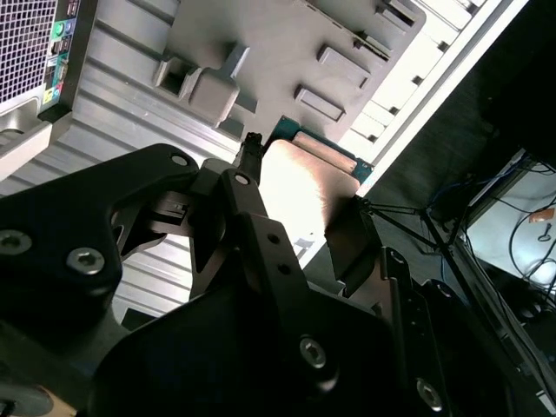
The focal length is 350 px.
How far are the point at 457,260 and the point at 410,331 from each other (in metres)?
1.17

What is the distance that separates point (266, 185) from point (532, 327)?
2.21 meters

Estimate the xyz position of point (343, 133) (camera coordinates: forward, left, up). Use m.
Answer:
(0.406, -0.079, 0.087)

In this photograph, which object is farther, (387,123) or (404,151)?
(404,151)

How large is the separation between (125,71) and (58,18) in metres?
0.08

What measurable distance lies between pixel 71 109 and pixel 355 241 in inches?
14.95

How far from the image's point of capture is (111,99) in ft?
1.29

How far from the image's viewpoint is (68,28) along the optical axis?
32.6cm

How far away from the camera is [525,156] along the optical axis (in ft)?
3.53

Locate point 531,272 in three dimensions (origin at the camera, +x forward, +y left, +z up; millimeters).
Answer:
(1516, -1133, -292)

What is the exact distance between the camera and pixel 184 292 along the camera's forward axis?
22.48 inches

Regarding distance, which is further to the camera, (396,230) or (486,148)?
(396,230)

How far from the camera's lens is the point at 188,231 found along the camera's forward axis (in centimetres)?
10.8

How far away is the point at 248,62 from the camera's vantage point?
1.190 feet

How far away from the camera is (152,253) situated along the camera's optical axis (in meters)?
0.53

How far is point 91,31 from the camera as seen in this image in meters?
0.34

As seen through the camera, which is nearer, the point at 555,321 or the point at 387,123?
the point at 387,123

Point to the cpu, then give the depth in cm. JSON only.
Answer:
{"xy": [304, 182], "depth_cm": 14.2}
